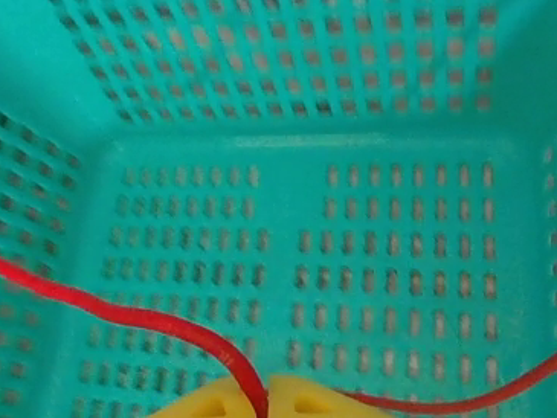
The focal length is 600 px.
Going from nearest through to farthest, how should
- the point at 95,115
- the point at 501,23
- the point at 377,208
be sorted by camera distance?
the point at 501,23 → the point at 377,208 → the point at 95,115

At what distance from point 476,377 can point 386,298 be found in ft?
0.137

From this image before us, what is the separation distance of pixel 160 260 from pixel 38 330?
5.9 cm

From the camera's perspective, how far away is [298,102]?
0.829 feet

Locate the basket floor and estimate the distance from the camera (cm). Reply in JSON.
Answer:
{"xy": [377, 231], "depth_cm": 24.2}

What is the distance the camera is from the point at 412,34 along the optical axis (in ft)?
0.696

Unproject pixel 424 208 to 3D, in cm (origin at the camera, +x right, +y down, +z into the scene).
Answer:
(5.8, -0.1, 24.0)

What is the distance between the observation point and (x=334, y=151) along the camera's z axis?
0.851 ft

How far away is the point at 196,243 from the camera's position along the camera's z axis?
0.260 meters

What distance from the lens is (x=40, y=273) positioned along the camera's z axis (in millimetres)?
258

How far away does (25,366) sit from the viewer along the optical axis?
0.246m

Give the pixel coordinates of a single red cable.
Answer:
(122, 313)

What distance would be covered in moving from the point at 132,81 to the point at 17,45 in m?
0.048

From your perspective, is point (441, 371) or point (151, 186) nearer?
point (441, 371)

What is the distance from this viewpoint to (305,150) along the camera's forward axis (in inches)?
10.35

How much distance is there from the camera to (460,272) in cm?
22.8

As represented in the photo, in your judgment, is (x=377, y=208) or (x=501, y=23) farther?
(x=377, y=208)

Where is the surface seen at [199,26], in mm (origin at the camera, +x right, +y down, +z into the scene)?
(-30, -70, 224)

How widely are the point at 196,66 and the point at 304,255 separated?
8.9 centimetres
